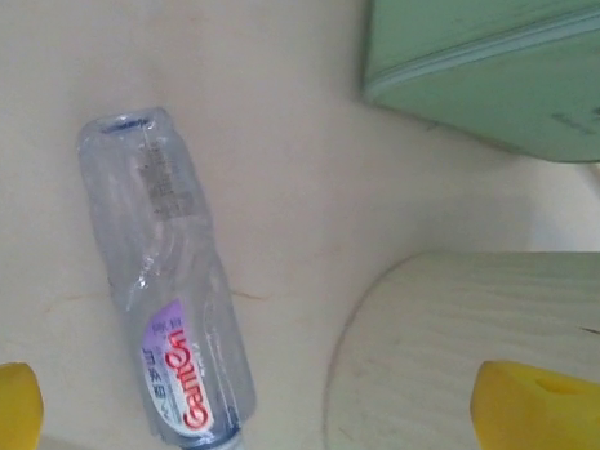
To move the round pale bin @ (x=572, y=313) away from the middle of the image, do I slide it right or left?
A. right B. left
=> A
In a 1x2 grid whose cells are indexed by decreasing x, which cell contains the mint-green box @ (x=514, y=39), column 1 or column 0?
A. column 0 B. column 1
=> A
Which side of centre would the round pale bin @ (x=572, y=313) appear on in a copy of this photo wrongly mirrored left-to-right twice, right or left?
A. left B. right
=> B
